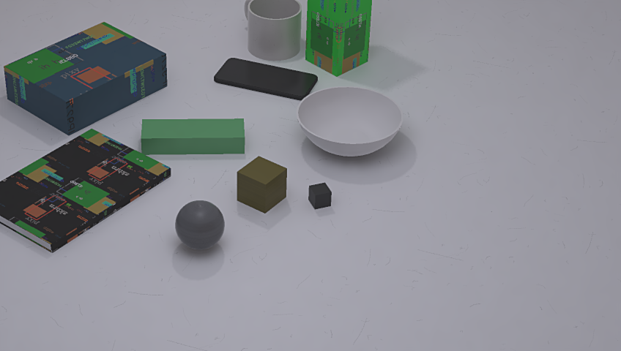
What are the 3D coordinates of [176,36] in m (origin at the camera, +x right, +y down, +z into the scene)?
(-0.230, -0.237, 2.273)

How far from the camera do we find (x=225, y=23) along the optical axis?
2320 millimetres

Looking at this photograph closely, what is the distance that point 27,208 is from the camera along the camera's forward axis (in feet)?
6.026

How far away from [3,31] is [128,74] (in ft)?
1.097

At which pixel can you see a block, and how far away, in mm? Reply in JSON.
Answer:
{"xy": [319, 195], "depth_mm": 1871}

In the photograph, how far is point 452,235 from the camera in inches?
72.62

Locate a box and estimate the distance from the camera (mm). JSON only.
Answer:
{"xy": [86, 77], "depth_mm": 2035}

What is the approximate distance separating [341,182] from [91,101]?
0.406m

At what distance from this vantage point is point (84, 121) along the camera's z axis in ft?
6.647

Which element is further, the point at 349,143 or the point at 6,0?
the point at 6,0

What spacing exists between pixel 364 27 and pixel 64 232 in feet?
2.134

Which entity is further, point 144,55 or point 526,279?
point 144,55

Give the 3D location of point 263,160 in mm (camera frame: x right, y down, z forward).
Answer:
(-66, -21, 1889)

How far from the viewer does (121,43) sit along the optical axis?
2.125 m

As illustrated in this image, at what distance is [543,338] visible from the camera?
167.6cm

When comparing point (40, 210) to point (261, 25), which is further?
point (261, 25)

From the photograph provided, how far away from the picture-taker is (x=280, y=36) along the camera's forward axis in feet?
7.195

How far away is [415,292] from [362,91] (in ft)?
1.412

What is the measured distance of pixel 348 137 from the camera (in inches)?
79.92
